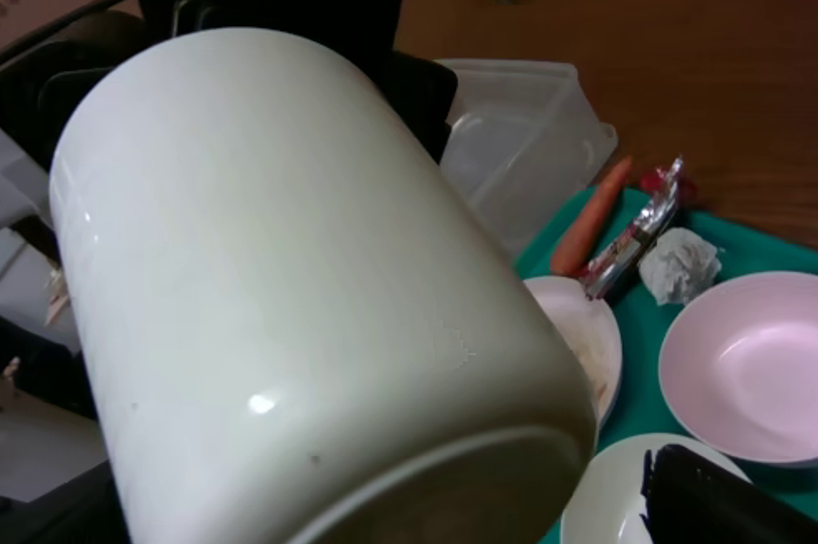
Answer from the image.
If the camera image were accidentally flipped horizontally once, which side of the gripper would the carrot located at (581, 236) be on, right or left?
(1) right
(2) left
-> 2
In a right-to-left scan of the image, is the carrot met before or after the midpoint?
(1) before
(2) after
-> 1
